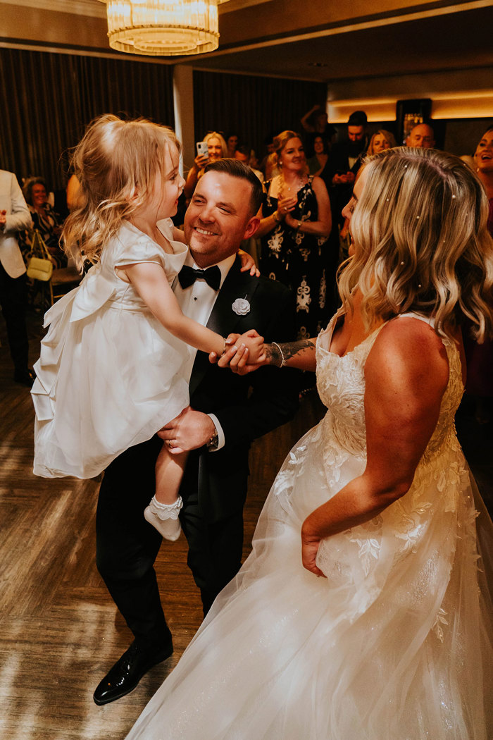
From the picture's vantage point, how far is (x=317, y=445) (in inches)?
59.7

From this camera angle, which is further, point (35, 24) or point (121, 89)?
point (121, 89)

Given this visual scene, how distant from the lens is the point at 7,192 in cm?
427

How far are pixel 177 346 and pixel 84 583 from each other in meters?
1.32

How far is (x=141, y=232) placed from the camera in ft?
5.12

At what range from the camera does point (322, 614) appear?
1254 mm

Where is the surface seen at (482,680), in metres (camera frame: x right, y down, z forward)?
(0.48, 0.63, 1.23)

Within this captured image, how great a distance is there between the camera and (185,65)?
9820 mm

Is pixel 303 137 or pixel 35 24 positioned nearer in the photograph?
pixel 35 24

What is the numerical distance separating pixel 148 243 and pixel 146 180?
0.56 feet

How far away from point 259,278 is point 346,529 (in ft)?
2.56

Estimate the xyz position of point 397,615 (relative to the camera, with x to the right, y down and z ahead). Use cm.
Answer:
(31, 50, 123)

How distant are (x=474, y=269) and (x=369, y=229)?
0.22 meters

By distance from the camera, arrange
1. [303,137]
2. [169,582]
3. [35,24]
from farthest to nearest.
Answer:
[303,137] → [35,24] → [169,582]

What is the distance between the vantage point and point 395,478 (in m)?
1.12

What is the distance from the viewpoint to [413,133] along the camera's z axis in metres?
4.30

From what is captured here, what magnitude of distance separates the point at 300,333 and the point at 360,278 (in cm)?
316

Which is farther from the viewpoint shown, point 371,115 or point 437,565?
point 371,115

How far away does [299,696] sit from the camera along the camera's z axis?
1.20m

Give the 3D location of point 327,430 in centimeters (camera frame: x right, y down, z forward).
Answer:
(19, 15, 144)

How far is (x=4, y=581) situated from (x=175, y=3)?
11.3 ft

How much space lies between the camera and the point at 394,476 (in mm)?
1118

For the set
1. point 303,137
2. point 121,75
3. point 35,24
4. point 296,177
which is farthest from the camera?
point 303,137
